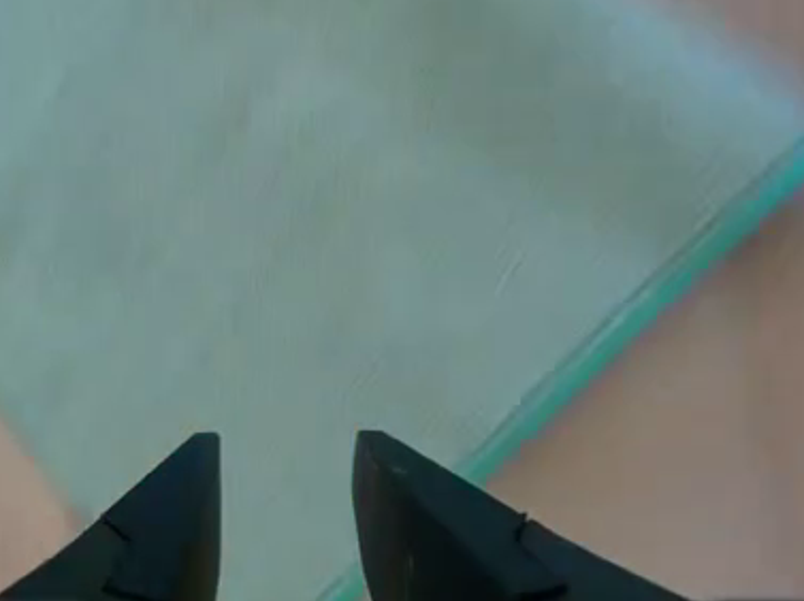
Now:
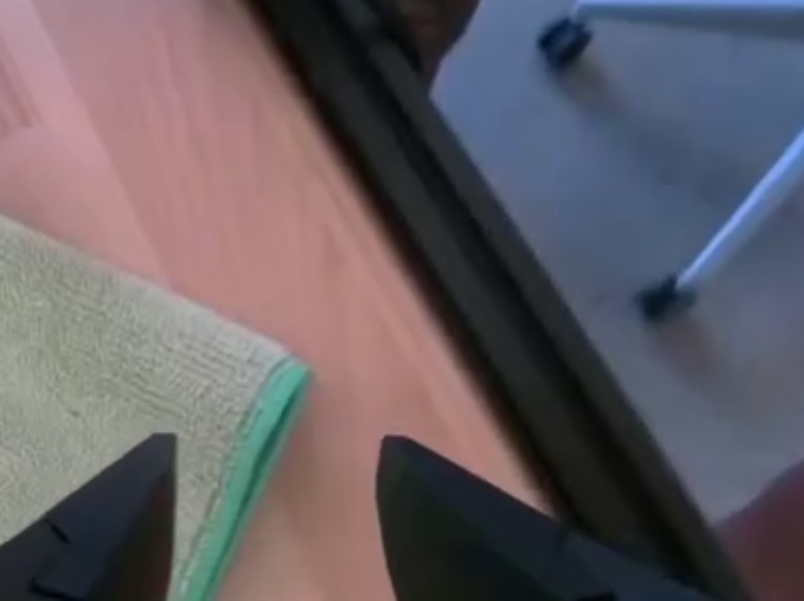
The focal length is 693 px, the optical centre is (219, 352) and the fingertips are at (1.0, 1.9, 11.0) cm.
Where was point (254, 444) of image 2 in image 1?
[714, 244]
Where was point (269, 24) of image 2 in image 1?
out of view
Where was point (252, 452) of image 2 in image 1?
[709, 251]
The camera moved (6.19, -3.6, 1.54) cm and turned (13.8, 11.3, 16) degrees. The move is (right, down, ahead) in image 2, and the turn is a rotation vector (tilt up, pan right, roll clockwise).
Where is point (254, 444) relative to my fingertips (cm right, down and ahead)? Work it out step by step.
Same point in image 1: (714, 244)
Lens distortion: small
Without the rotation = (714, 244) rotated by (-13.8, -11.3, -16) degrees = (503, 315)
Parallax in x = 503 - 254 = 249 px
Pixels from centre = 503 - 219 = 284 px
Depth = (focal length * move right - pixels from centre * move ahead) / parallax = (693 * 6.19 - 284 * 1.54) / 249 = (4289.67 - 437.36) / 249 = 3852.31 / 249 = 15.5 cm
Right of the camera = (x - centre x) * depth / focal length = (254 - 219) * 15.5 / 693 = 0.8 cm
Down from the camera = (y - centre y) * depth / focal length = (444 - 352) * 15.5 / 693 = 2.1 cm
Offset = (right, down, depth) - fingertips = (0.8, 2.1, 15.5) - (1.0, 1.9, 11.0) = (-0.2, 0.2, 4.5) cm
Would the fingertips close on that exact spot? no
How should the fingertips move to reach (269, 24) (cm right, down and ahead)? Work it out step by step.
Same point in image 1: out of view, so can't triangulate
Depth: about 18.2 cm
Right of the camera = (x - centre x) * depth / focal length = (269 - 219) * 18.2 / 693 = 1.3 cm
Down from the camera = (y - centre y) * depth / focal length = (24 - 352) * 18.2 / 693 = -8.6 cm
Offset = (right, down, depth) - fingertips = (1.3, -8.6, 18.2) - (1.0, 1.9, 11.0) = (0.3, -10.5, 7.2) cm
Would the fingertips close on that exact spot? no
